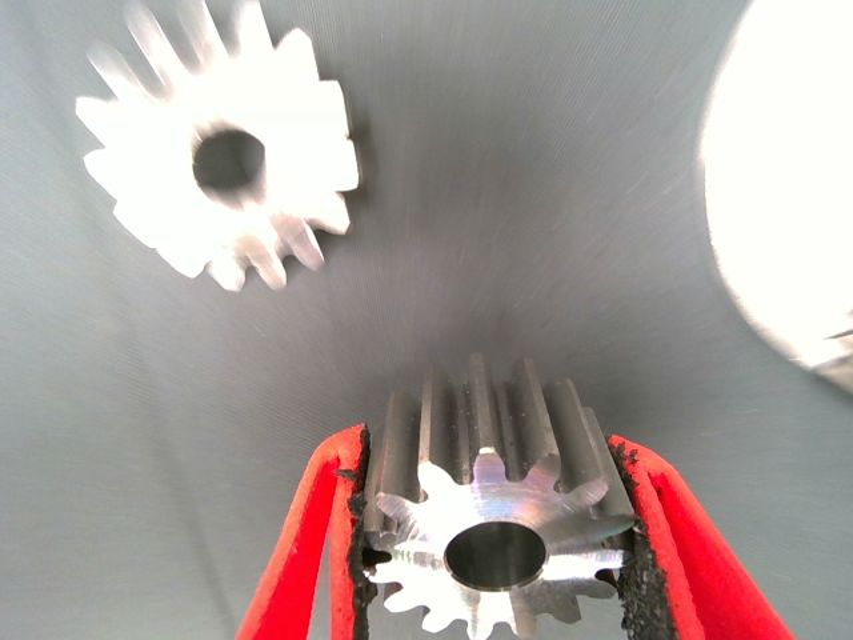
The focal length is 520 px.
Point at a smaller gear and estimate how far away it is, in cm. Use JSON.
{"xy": [223, 166], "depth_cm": 11.1}
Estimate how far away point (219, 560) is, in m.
0.169
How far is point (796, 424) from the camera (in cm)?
15.6
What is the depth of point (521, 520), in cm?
7.5
